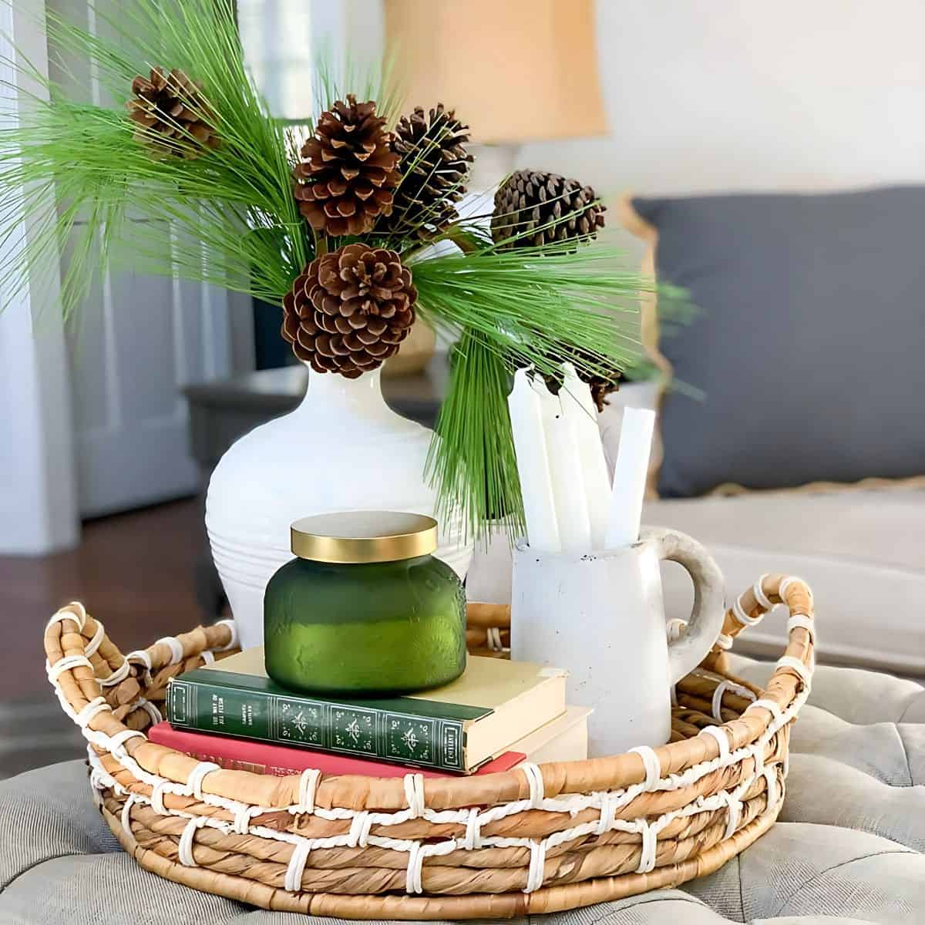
- Figure out the depth difference between the white ceramic pitcher @ column 616, row 630 and the closer woven basket tray @ column 444, row 814
In centimeters, please. No need to be exact. Reply in plain English.
- I'd say 17 cm.
- In terms of depth, which comes first from the camera: the white ceramic vase @ column 314, row 482 or the green hardcover book @ column 375, row 723? Reply in plain English.
- The green hardcover book sits closer.
- For this image, is the green glass candle jar @ column 364, row 607 less than 52 cm away from the camera? (Y/N)
- N
- depth from camera for the red hardcover book @ column 292, row 758
In centimeters, please. No need to be exact. Reply in plain English.
- 106 cm from the camera.
- what's the real distance the red hardcover book @ column 292, row 758 to the woven basket tray @ column 444, row 814
In centimeters, please. No need to be exact. Reply in plain English.
- About 10 cm, straight-line.
- What distance is pixel column 579, row 465 from the camera at, in centimeters? No need to be exact. Reply in plain English.
- 122 cm, roughly.
- What is the distance between the camera and pixel column 166, row 768, in centimeters? No need to be exact. Reply in plain English.
- Pixel column 166, row 768 sits about 104 cm away.
- Would you say pixel column 850, row 708 lies more than 60 cm from where the camera is? (Y/N)
- Y
